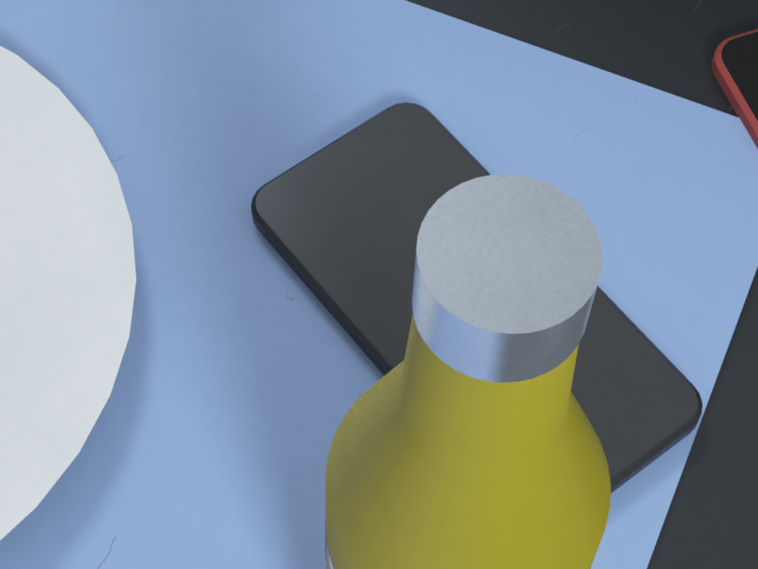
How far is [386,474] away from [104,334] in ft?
0.662

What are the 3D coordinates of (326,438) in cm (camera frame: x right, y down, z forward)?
(-1.6, 4.7, 50.2)

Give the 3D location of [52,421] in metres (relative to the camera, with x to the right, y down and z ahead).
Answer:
(-0.096, 0.040, 0.487)

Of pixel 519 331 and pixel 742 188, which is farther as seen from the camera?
pixel 742 188

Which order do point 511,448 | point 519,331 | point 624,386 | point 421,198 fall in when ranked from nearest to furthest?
point 519,331 < point 511,448 < point 624,386 < point 421,198

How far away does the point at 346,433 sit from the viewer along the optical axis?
34.0 centimetres

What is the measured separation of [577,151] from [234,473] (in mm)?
162

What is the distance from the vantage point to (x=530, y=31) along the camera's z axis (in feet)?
1.920

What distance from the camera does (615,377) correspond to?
50.6cm

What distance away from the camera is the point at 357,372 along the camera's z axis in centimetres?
51.4

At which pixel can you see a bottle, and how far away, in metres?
(480, 398), 0.281 metres

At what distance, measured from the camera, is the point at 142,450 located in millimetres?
499

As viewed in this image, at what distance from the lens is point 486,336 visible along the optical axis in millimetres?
261

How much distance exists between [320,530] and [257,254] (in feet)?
0.319

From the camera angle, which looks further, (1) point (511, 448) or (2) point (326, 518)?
(2) point (326, 518)

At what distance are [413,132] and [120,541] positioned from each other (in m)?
0.166

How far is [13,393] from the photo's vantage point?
0.495m

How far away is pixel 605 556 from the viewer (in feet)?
1.593
